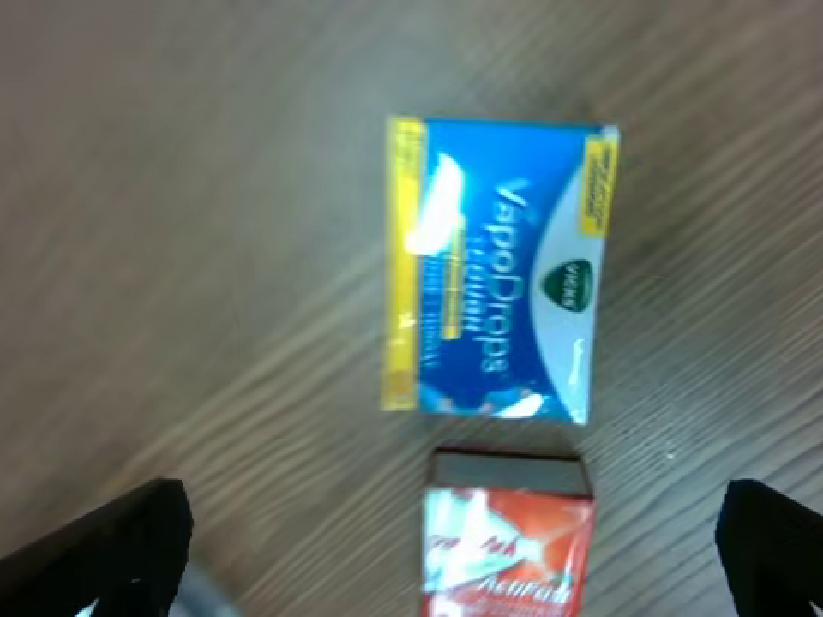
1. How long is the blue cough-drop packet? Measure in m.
Looks like 0.108 m.
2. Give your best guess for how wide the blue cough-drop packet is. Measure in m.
0.077 m
